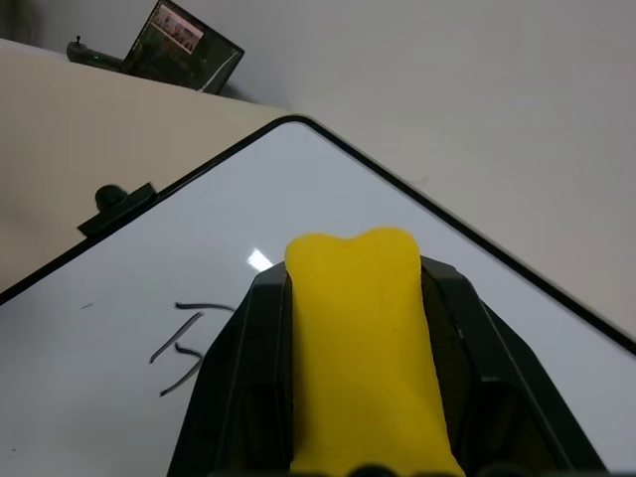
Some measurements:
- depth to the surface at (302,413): 3 in
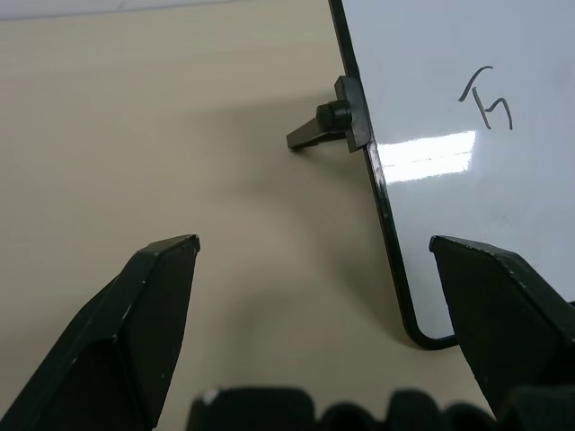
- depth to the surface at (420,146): 6 in
